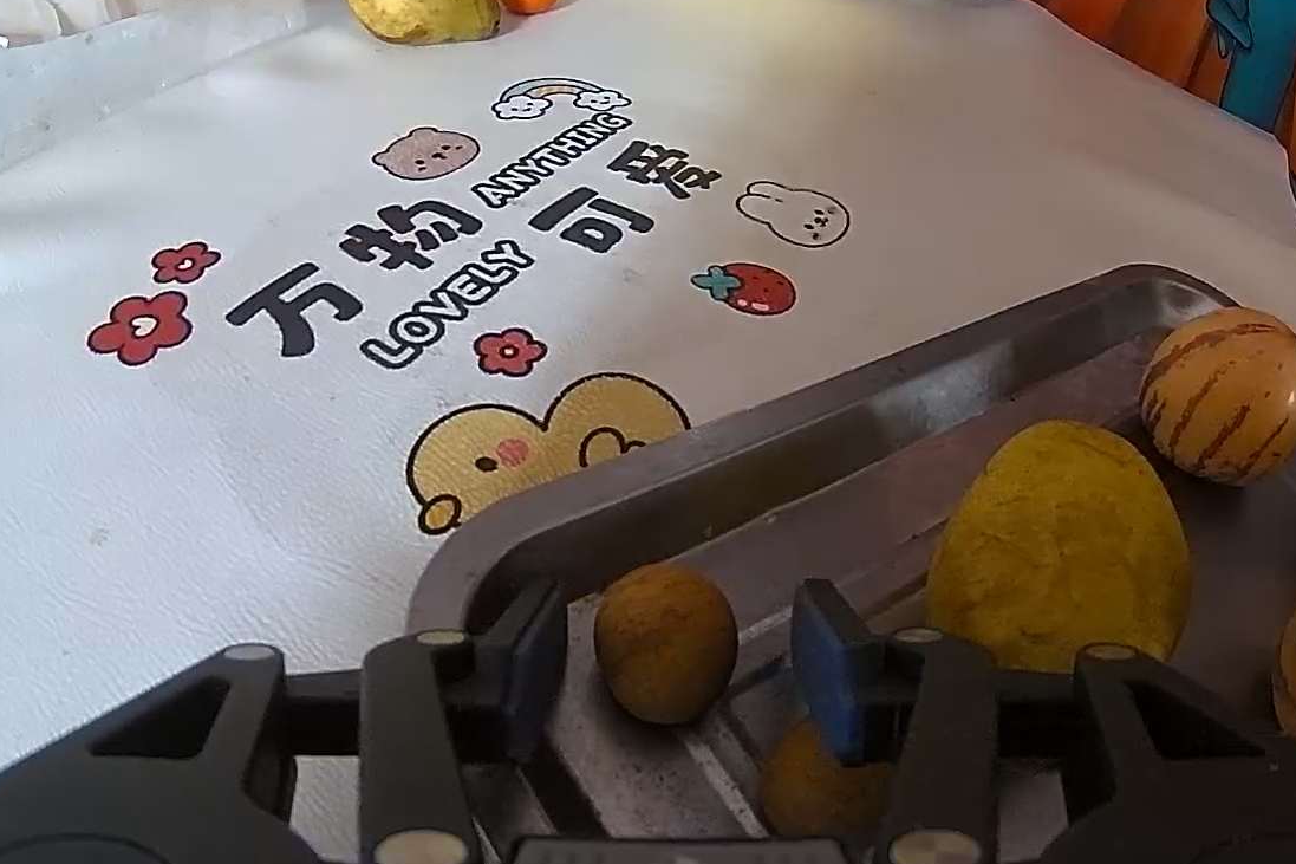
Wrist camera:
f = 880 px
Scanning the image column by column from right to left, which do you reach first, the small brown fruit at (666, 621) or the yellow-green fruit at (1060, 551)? the yellow-green fruit
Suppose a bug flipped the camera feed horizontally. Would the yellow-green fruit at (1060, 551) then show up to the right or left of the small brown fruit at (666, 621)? left
